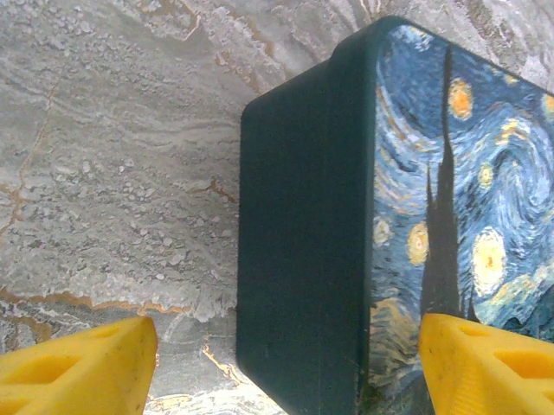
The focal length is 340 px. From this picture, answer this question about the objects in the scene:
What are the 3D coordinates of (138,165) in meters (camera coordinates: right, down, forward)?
(-0.050, -0.016, 0.125)

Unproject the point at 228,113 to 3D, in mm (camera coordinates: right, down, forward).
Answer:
(-20, -40, 144)

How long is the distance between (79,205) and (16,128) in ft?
0.097

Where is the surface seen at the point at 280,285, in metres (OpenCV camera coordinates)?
(0.002, 0.027, 0.116)

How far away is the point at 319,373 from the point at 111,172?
95 mm

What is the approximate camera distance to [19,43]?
4.14 inches

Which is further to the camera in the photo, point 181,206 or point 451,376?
point 181,206

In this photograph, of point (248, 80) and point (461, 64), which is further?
point (248, 80)

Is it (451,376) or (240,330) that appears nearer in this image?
(451,376)

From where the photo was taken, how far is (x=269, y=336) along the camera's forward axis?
4.77 inches

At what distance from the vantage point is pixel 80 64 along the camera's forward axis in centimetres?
11.4

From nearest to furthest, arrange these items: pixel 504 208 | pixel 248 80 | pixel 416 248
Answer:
1. pixel 416 248
2. pixel 504 208
3. pixel 248 80

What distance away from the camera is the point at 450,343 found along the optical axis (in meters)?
0.073

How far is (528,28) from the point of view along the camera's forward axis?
0.983 feet

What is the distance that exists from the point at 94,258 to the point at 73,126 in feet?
0.148

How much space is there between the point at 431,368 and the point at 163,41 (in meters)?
0.139

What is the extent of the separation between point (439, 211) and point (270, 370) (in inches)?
3.09

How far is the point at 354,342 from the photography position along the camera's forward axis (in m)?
0.083

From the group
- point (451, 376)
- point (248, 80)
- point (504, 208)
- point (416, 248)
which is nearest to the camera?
point (451, 376)

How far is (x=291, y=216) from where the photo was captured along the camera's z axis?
0.111 m

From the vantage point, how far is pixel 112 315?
12.0 centimetres

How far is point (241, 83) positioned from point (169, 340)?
4.33 inches

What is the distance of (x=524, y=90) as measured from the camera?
123mm
